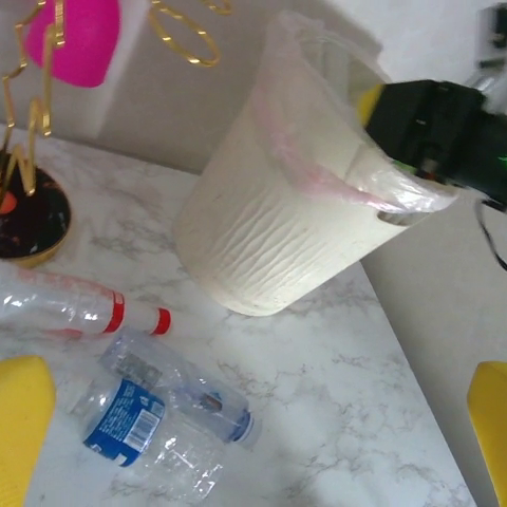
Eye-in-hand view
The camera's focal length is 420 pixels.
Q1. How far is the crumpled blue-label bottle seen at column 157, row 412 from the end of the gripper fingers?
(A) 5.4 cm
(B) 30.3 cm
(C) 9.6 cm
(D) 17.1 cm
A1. B

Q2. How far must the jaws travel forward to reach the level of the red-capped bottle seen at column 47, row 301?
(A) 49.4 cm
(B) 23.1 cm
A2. B

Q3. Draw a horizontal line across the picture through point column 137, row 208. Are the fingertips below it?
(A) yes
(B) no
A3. A

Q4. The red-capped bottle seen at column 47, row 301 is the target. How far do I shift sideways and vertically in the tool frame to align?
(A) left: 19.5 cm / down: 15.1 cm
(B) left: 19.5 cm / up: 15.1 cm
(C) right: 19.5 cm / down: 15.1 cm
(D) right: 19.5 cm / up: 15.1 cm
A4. A

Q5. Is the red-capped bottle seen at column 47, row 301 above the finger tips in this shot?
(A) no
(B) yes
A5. B

